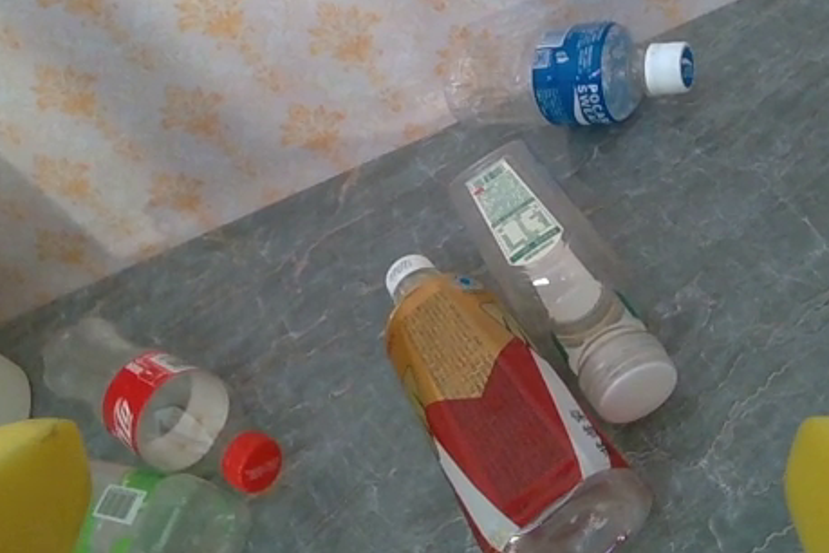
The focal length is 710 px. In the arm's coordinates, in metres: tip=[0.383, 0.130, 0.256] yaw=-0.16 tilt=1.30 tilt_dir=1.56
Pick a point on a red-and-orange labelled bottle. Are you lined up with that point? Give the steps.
Red-and-orange labelled bottle: at (553, 499)
Spot straight below the gripper: below the image
Offset right in the image ≈ -0.046 m
Offset up in the image ≈ 0.065 m
Image right, in the arm's axes = (cos(yaw), sin(yaw)) = (cos(-0.16), sin(-0.16)) = (0.987, -0.159)
Image up, in the arm's axes = (-sin(yaw), cos(yaw)) = (0.159, 0.987)
Move = offset right × image right + offset up × image up = -0.046 × (0.987, -0.159) + 0.065 × (0.159, 0.987) = (-0.035, 0.071) m
Target = tip + move = (0.383, 0.130) + (-0.035, 0.071) = (0.348, 0.201) m
Length of the move = √((-0.035)² + 0.071²) = 0.079 m
Lined up (within 0.02 m)? 0.079 ≥ 0.02, so no
